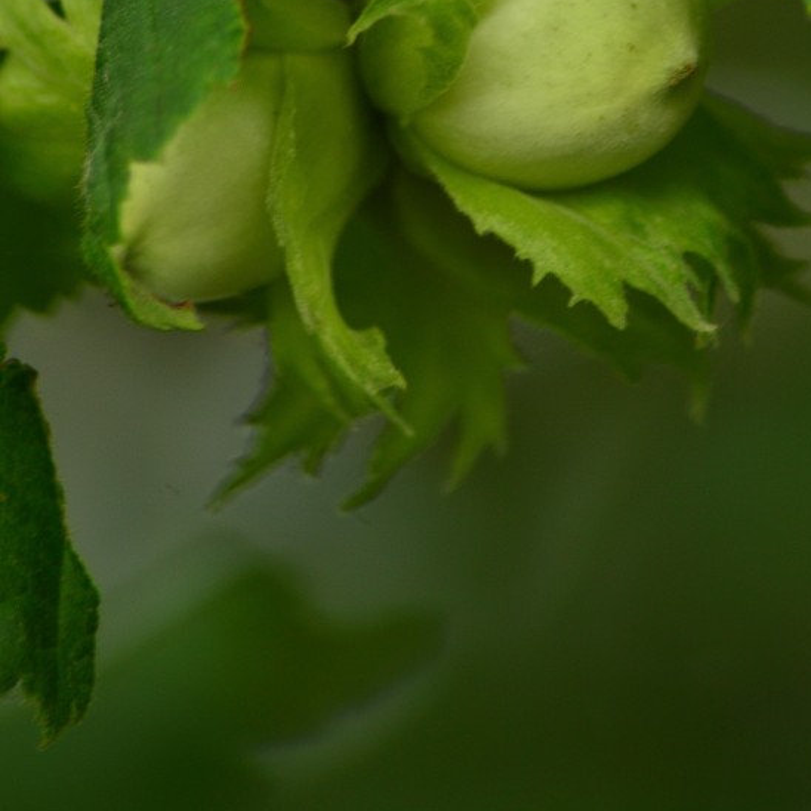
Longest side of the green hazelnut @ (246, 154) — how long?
19 mm

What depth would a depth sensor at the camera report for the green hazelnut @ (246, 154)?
137 mm

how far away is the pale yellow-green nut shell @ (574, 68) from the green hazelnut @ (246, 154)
19 mm

